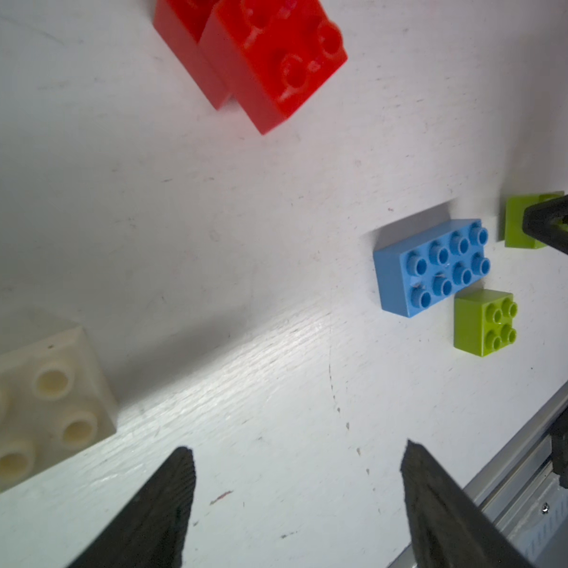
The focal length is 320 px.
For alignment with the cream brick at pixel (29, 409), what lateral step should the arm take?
Left 0.076 m.

